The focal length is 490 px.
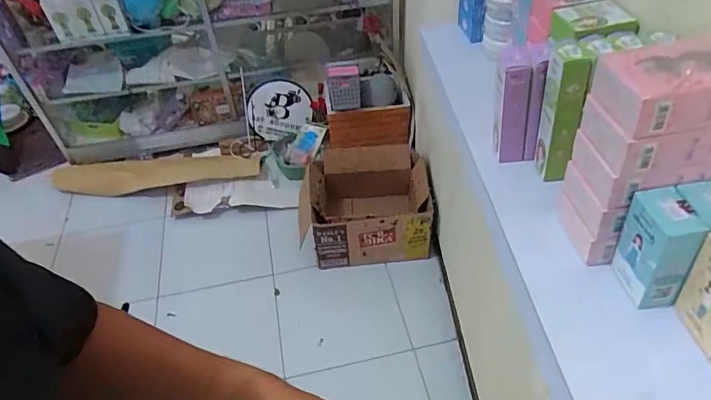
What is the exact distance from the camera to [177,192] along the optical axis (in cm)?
180.0

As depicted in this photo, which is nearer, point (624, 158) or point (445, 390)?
point (624, 158)

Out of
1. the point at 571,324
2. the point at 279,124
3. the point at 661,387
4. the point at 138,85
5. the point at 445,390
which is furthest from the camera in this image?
the point at 279,124

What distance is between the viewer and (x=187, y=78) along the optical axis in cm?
177.4

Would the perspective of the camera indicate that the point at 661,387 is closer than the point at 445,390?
Yes

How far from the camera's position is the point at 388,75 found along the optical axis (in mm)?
1845

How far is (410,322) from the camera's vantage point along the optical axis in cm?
151.1

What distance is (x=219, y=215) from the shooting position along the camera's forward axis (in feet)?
5.872

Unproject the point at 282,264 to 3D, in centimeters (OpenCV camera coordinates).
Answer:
(-24.8, 22.0, 165.3)

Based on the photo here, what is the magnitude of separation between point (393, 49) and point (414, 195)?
0.523 m

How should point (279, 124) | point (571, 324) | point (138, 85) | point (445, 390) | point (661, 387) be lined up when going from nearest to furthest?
1. point (661, 387)
2. point (571, 324)
3. point (445, 390)
4. point (138, 85)
5. point (279, 124)

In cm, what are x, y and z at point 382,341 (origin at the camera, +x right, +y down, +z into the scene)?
(8.4, 43.8, 150.5)

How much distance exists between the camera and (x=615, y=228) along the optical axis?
38.2 centimetres

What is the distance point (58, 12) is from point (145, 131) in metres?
0.498

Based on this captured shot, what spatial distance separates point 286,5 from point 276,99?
0.452 meters

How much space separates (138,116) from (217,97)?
0.309 m

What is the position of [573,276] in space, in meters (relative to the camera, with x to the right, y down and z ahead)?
(0.186, 0.065, 0.412)

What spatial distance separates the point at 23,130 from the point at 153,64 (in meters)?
0.832

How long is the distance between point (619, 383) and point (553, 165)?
0.708 feet

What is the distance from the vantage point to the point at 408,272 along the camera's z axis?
1629 millimetres

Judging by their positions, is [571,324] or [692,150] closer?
[692,150]

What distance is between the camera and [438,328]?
148.7 cm

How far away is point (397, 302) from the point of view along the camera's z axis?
1.554 metres
